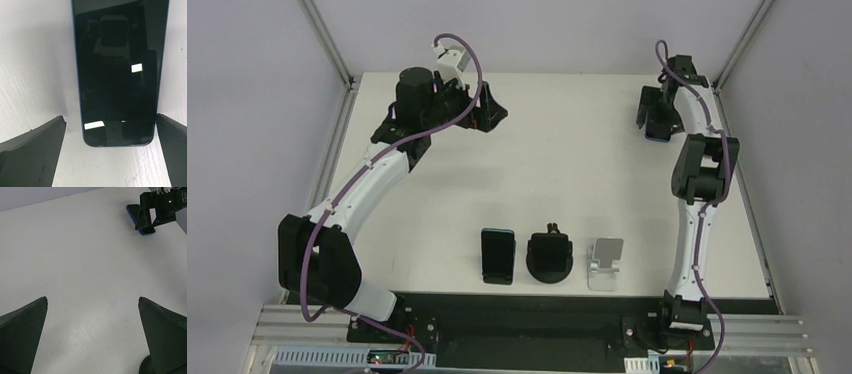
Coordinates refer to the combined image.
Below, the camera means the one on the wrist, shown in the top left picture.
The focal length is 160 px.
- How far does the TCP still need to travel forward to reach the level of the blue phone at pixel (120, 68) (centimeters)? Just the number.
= 2.4
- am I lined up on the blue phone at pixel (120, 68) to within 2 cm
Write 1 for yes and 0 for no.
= 0
